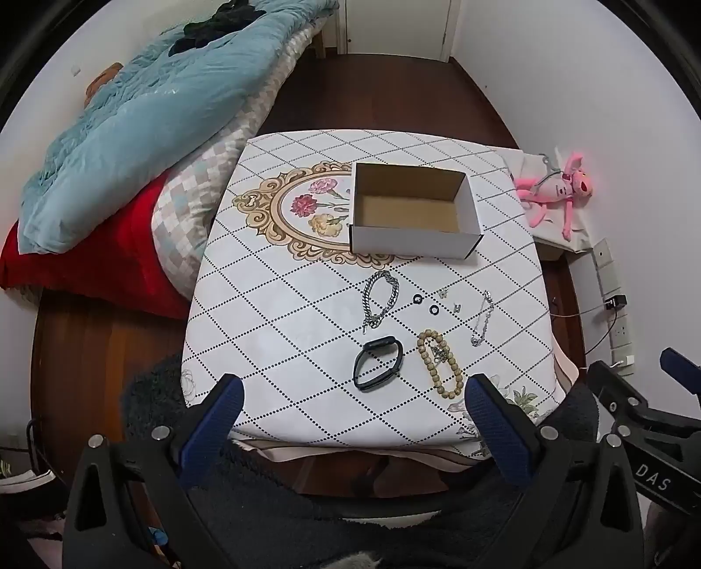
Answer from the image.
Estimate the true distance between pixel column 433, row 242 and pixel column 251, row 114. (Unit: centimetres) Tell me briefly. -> Around 57.9 cm.
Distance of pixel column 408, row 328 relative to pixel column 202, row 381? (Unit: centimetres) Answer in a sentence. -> They're about 29.7 cm apart.
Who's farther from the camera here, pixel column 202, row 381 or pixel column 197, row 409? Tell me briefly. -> pixel column 202, row 381
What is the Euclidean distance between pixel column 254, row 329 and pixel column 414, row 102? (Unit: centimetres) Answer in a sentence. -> They're about 156.0 cm apart.
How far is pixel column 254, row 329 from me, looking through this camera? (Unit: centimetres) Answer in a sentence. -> It's 35.2 cm away.
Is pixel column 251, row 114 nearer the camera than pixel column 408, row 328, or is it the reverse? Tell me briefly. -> Closer: pixel column 408, row 328
